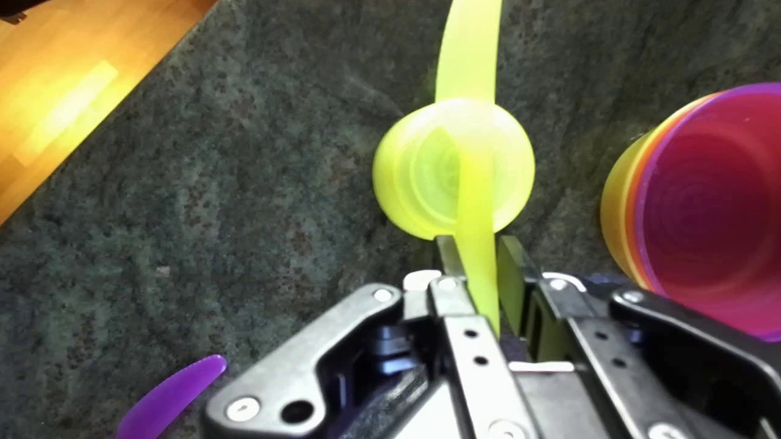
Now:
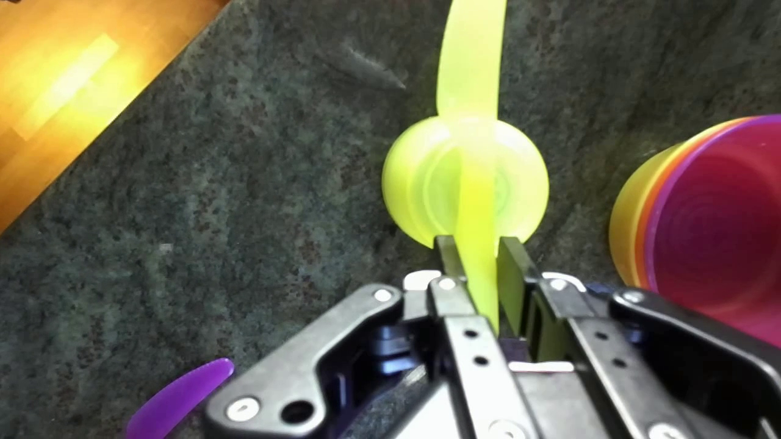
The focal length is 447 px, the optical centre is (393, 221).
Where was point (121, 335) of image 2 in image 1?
[111, 333]
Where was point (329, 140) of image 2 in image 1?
[318, 131]
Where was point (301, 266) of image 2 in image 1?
[293, 258]
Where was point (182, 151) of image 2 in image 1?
[173, 146]
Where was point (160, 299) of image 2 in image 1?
[151, 295]
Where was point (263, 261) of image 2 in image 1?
[254, 254]
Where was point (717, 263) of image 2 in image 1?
[710, 242]
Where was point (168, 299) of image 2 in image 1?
[159, 295]
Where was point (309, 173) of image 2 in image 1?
[299, 164]
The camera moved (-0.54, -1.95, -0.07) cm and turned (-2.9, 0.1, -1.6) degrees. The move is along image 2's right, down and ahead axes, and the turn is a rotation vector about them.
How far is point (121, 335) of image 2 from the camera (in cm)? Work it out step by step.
In image 1: (111, 333)
Lens distortion: small
With the camera's turn undone = (111, 333) rotated by (2.9, -0.1, 1.6) degrees = (110, 302)
Disparity in y = 302 - 335 = -33 px
Pixels from centre = 302 - 221 = 81 px
Depth = (focal length · move down - pixels from centre · move ahead) / disparity = (447 · (-1.95) - 81 · (-0.07)) / (-33) = (-871.65 - (-5.67)) / (-33) = -865.98 / (-33) = 26.2 cm
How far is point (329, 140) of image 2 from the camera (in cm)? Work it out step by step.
In image 1: (318, 131)
Lens distortion: small
With the camera's turn undone = (318, 131) rotated by (2.9, -0.1, 1.6) degrees = (319, 105)
Disparity in y = 105 - 140 = -35 px
Pixels from centre = 105 - 221 = -116 px
Depth = (focal length · move down - pixels from centre · move ahead) / disparity = (447 · (-1.95) - (-116) · (-0.07)) / (-35) = (-871.65 - 8.12) / (-35) = -879.77 / (-35) = 25.1 cm
